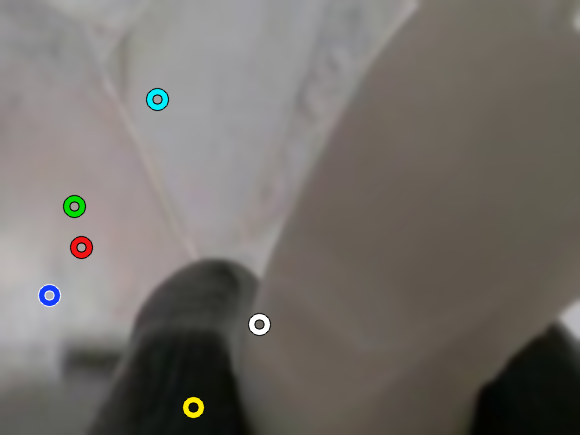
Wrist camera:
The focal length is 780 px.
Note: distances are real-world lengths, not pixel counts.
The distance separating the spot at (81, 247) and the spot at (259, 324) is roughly 590 mm.
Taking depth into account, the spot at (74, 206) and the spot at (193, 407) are 603 mm apart.
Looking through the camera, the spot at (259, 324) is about 66 mm away.
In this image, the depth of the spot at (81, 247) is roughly 632 mm.
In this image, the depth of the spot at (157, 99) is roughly 653 mm.
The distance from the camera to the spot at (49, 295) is 625 mm.
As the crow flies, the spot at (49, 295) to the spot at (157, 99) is 186 mm.
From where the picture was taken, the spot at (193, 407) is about 58 mm away.
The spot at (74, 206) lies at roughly 635 mm from the camera.
